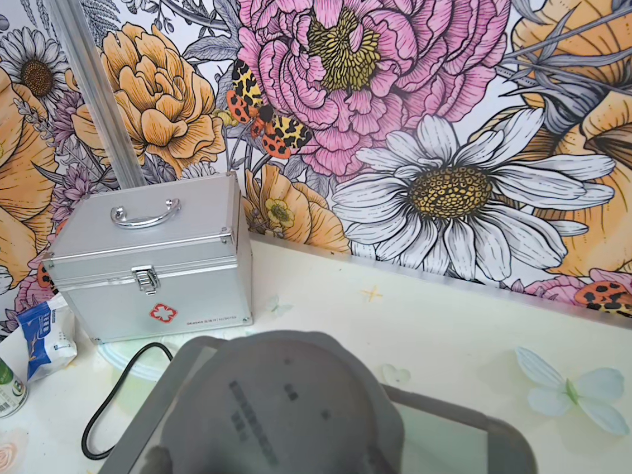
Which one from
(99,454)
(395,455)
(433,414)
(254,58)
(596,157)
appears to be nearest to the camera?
(395,455)

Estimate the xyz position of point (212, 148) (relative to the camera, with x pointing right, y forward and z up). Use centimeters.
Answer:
(-19.5, 67.8, 15.1)

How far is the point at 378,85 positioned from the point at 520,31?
0.504 feet

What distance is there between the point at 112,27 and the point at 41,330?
0.478 metres

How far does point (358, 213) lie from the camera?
25.10 inches

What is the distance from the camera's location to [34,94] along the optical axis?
564 mm

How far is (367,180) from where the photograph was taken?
1.963ft

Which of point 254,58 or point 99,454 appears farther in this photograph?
point 254,58

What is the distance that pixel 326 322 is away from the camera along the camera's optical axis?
54.7 centimetres

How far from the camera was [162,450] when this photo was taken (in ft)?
0.278

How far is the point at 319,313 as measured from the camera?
0.560m

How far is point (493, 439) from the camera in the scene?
162mm

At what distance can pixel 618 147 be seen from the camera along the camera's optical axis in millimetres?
458

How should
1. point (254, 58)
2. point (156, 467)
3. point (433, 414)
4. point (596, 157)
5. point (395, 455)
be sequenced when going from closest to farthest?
1. point (156, 467)
2. point (395, 455)
3. point (433, 414)
4. point (596, 157)
5. point (254, 58)

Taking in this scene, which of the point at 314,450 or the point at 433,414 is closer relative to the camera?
the point at 314,450

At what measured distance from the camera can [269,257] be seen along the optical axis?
65.7 cm

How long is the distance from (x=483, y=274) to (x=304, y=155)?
0.325m

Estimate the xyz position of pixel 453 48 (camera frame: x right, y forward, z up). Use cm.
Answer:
(15.2, 46.1, 20.0)

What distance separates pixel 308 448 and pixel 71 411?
0.511 metres

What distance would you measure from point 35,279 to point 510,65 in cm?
76.9

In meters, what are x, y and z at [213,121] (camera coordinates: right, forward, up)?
(-0.182, 0.642, 0.187)

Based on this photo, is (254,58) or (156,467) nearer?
(156,467)

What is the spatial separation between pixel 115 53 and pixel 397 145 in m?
0.512
